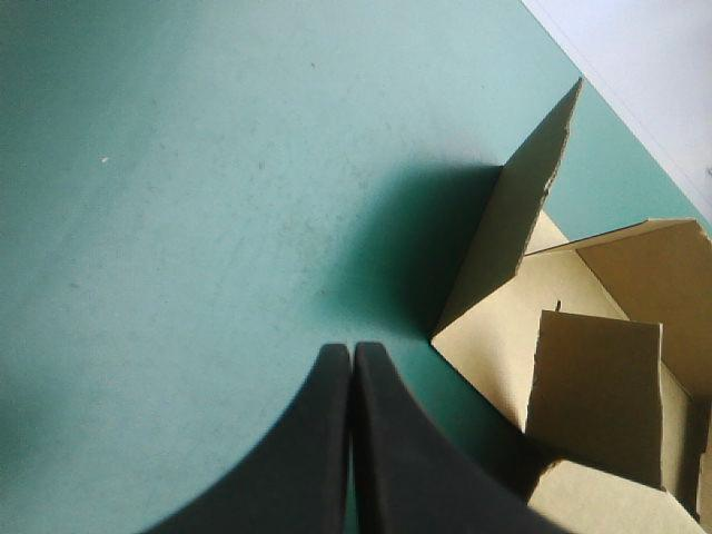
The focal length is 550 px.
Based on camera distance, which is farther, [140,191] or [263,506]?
[140,191]

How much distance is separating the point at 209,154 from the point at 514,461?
294 mm

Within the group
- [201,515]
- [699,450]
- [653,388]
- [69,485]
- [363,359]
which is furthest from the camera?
[699,450]

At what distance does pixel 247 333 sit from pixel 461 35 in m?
0.34

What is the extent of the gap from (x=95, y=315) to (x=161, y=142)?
9.2 cm

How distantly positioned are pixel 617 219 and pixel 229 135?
18.06 inches

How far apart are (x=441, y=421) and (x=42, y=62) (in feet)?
0.97

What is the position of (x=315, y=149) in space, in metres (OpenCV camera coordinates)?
(-0.023, -0.056, 0.345)

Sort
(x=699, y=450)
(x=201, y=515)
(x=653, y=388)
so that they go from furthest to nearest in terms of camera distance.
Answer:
(x=699, y=450) → (x=653, y=388) → (x=201, y=515)

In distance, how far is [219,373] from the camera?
0.880 feet

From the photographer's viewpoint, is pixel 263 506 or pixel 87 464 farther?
pixel 87 464

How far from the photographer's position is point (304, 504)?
2.48 inches

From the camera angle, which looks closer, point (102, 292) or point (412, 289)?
point (102, 292)

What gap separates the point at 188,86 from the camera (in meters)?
0.30

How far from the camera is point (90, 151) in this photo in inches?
10.07

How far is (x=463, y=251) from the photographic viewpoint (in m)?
0.41

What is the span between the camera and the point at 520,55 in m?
0.55

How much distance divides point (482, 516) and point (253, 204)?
0.849ft

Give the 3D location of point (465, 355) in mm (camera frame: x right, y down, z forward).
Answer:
(79, 80, 381)

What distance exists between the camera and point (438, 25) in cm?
47.0

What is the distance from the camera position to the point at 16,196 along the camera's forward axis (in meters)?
0.23

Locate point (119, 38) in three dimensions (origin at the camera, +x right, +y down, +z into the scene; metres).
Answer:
(-0.117, -0.101, 0.279)

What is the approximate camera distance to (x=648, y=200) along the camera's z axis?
2.177 ft
